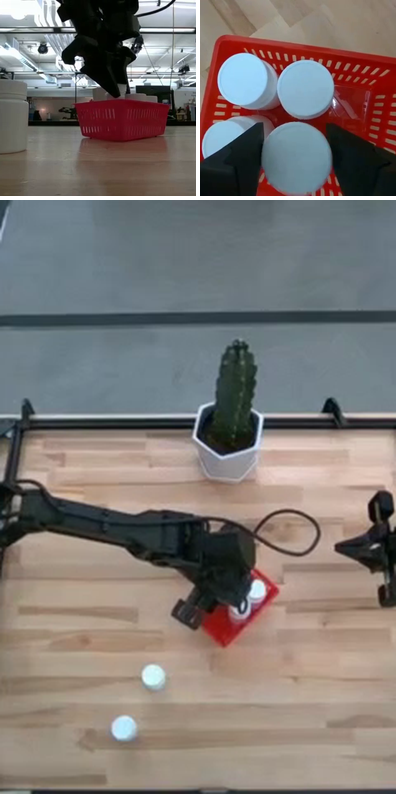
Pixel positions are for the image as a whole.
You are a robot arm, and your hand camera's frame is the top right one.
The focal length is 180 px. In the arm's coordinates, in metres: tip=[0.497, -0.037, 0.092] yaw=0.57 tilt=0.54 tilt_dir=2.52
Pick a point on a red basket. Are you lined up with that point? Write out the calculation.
Red basket: pixel (321, 50)
Spot straight below the gripper: (295, 130)
Offset right in the picture: about 0.018 m
Offset up in the picture: about 0.052 m
Picture right, in the arm's axes = (cos(yaw), sin(yaw)) = (cos(0.57), sin(0.57)) = (0.842, 0.540)
Picture up, in the arm's axes = (-sin(yaw), cos(yaw)) = (-0.540, 0.842)
Move = offset right * picture right + offset up * picture up = 0.018 * (0.842, 0.540) + 0.052 * (-0.540, 0.842) = (-0.013, 0.054) m
New position = tip + move = (0.497, -0.037) + (-0.013, 0.054) = (0.484, 0.017) m
Distance to move = sqrt((-0.013)^2 + 0.054^2) = 0.056 m
Lined up (within 0.02 m)? 0.056 >= 0.02, so no
